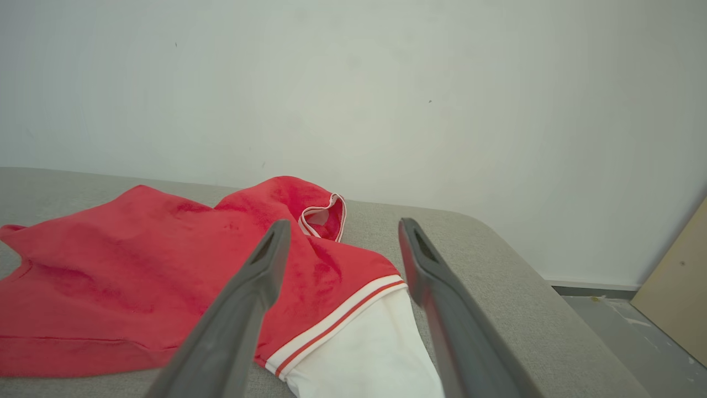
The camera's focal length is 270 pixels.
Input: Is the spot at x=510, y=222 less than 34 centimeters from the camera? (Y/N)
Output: N
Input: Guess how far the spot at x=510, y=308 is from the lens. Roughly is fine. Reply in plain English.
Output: The estimated depth of the spot at x=510, y=308 from the camera is 32 centimeters.
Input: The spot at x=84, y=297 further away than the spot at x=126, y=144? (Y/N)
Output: N
